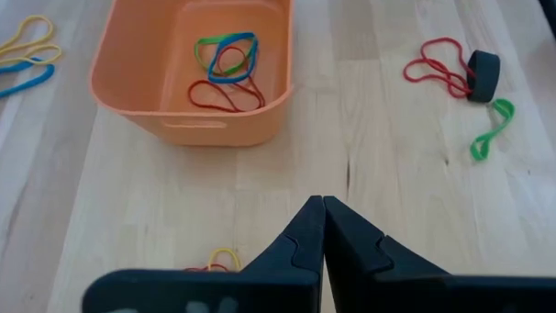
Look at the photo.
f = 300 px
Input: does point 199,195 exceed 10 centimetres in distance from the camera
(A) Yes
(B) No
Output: (A)
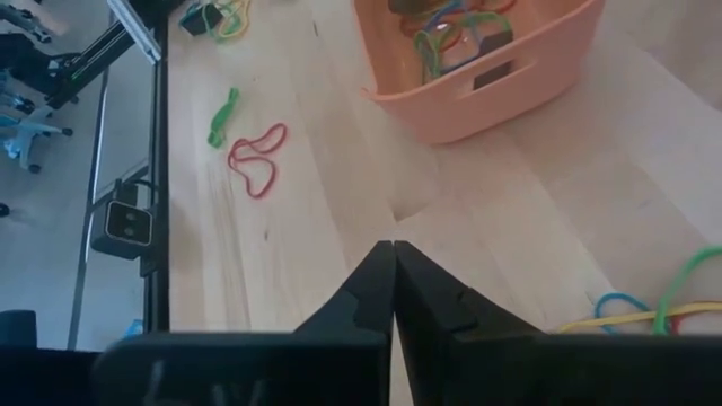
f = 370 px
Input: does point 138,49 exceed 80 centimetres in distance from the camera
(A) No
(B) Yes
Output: (A)
